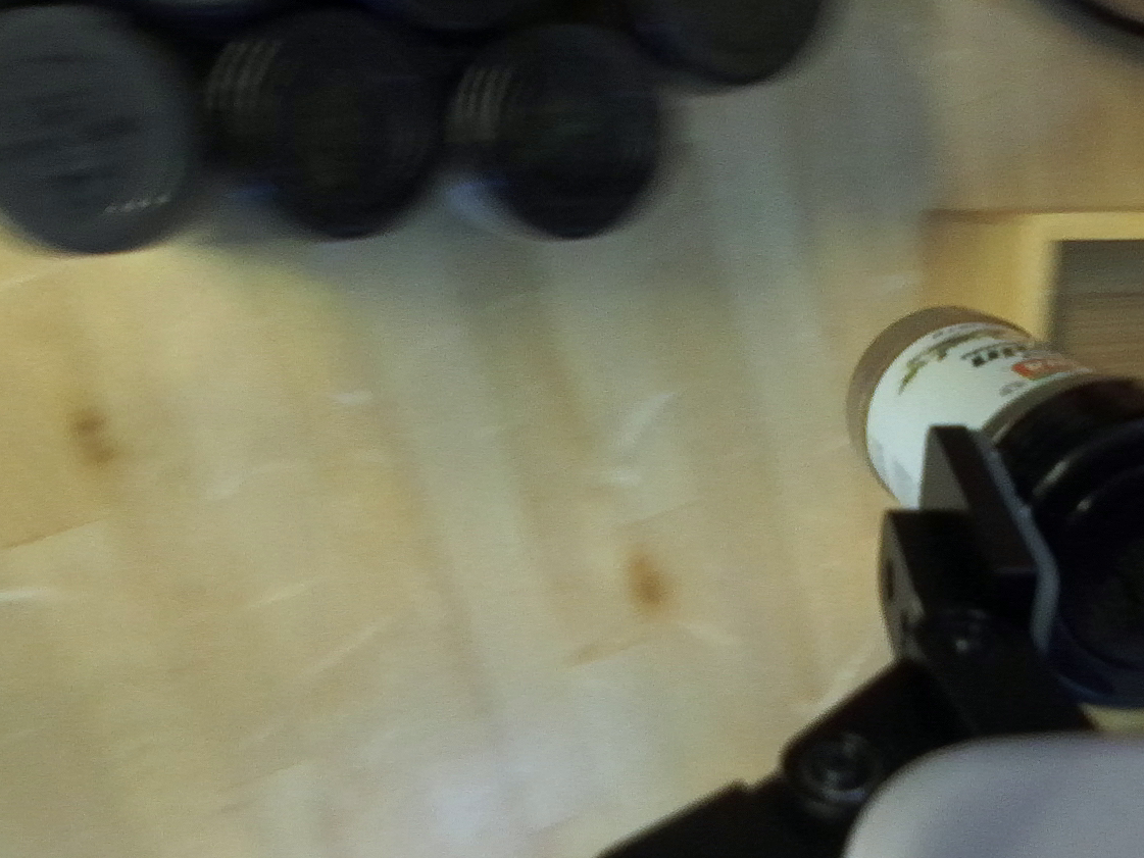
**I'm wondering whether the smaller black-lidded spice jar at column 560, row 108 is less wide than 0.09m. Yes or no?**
yes

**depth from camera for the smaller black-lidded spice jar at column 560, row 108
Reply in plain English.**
About 0.219m from the camera.

